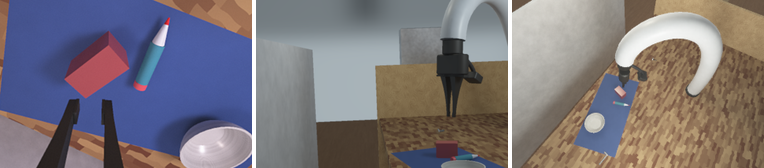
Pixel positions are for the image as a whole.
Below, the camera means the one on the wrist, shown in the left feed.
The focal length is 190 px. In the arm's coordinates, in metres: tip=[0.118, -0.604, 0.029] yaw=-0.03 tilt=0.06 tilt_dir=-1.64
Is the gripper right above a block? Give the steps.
Block: at (97, 65)
Going straight down, the gripper lands at: (96, 56)
Offset right in the image ~ 0.001 m
Offset up in the image ~ -0.011 m
Image right, in the arm's axes = (cos(yaw), sin(yaw)) = (cos(-0.03), sin(-0.03)) = (1.000, -0.030)
Image up, in the arm's axes = (-sin(yaw), cos(yaw)) = (0.030, 1.000)
Move = offset right * image right + offset up * image up = 0.001 * (1.000, -0.030) + (-0.011) * (0.030, 1.000) = (0.001, -0.011) m
Target = tip + move = (0.118, -0.604) + (0.001, -0.011) = (0.119, -0.615) m
Distance to move = sqrt(0.001**2 + (-0.011)**2) = 0.011 m
Lined up (within 0.02 m)? 0.011 < 0.02, so yes
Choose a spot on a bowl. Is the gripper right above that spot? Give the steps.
Bowl: at (215, 147)
Going straight down, the gripper lands at: (96, 56)
Offset right in the image ~ 0.197 m
Offset up in the image ~ -0.183 m
Image right, in the arm's axes = (cos(yaw), sin(yaw)) = (cos(-0.03), sin(-0.03)) = (1.000, -0.030)
Image up, in the arm's axes = (-sin(yaw), cos(yaw)) = (0.030, 1.000)
Move = offset right * image right + offset up * image up = 0.197 * (1.000, -0.030) + (-0.183) * (0.030, 1.000) = (0.192, -0.189) m
Target = tip + move = (0.118, -0.604) + (0.192, -0.189) = (0.310, -0.793) m
Distance to move = sqrt(0.192**2 + (-0.189)**2) = 0.269 m
Lined up (within 0.02 m)? 0.269 >= 0.02, so no
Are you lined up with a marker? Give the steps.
Marker: at (151, 58)
Going straight down, the gripper lands at: (96, 56)
Offset right in the image ~ 0.064 m
Offset up in the image ~ -0.015 m
Image right, in the arm's axes = (cos(yaw), sin(yaw)) = (cos(-0.03), sin(-0.03)) = (1.000, -0.030)
Image up, in the arm's axes = (-sin(yaw), cos(yaw)) = (0.030, 1.000)
Move = offset right * image right + offset up * image up = 0.064 * (1.000, -0.030) + (-0.015) * (0.030, 1.000) = (0.064, -0.017) m
Target = tip + move = (0.118, -0.604) + (0.064, -0.017) = (0.182, -0.621) m
Distance to move = sqrt(0.064**2 + (-0.017)**2) = 0.066 m
Lined up (within 0.02 m)? 0.066 >= 0.02, so no
